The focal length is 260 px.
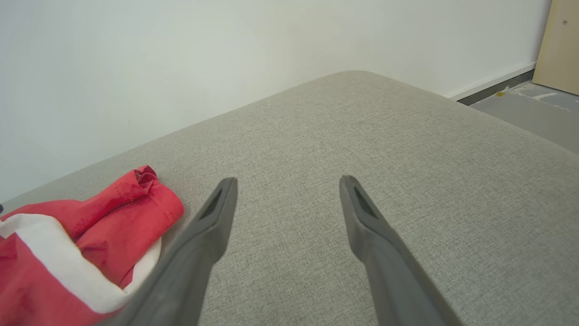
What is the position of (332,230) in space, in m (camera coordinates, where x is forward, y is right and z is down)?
(0.202, 0.034, 0.053)

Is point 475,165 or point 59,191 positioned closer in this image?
point 475,165

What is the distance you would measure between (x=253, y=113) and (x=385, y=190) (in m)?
0.27

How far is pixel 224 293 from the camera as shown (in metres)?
0.18

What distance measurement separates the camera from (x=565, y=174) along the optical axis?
0.648 feet

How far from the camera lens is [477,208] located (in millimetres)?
189

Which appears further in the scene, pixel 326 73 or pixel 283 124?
pixel 326 73

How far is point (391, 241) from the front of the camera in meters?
0.08

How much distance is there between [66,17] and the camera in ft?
1.54

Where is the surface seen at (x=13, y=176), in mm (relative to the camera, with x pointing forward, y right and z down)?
(574, -636, 32)

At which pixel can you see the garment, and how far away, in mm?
(67, 241), 189 mm

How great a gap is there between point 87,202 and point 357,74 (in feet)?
1.46

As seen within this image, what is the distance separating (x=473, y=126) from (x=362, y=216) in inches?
10.10

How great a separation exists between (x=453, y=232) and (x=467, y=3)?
0.83m

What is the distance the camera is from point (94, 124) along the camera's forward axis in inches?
22.60

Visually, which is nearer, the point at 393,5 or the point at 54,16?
the point at 54,16

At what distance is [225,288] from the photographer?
185mm

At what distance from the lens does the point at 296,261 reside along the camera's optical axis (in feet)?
0.61
